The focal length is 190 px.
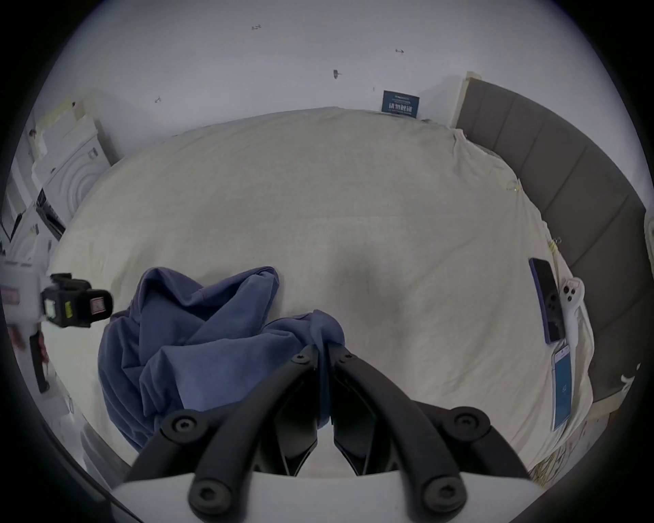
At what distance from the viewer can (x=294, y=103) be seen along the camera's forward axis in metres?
0.698

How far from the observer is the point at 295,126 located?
1.710ft

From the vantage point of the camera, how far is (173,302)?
0.562 feet

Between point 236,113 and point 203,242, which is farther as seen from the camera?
point 236,113

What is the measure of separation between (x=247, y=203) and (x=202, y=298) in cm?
18.0

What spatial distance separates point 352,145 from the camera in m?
0.416

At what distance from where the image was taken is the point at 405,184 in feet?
1.055

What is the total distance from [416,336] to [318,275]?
131mm

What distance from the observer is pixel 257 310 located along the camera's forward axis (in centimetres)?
17.8

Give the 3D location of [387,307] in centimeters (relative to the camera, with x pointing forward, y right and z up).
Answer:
(20.5, 6.6, -5.1)

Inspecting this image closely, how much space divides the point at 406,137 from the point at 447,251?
1.402 ft

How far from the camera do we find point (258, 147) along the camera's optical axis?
0.423m

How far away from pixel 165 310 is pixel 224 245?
0.122 meters

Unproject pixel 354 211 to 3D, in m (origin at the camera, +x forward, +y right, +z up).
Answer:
(0.281, 0.040, 0.076)

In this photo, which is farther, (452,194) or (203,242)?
(452,194)

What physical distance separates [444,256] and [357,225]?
13.1cm

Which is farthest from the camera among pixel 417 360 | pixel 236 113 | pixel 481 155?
pixel 236 113

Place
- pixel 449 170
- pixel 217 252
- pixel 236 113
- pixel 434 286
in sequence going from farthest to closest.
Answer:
pixel 236 113 → pixel 449 170 → pixel 217 252 → pixel 434 286

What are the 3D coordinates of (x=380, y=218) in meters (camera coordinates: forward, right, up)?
(0.273, 0.078, 0.064)

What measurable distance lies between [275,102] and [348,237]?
0.880 m

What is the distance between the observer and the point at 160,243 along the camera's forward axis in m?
0.250

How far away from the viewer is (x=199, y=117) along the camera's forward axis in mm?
685
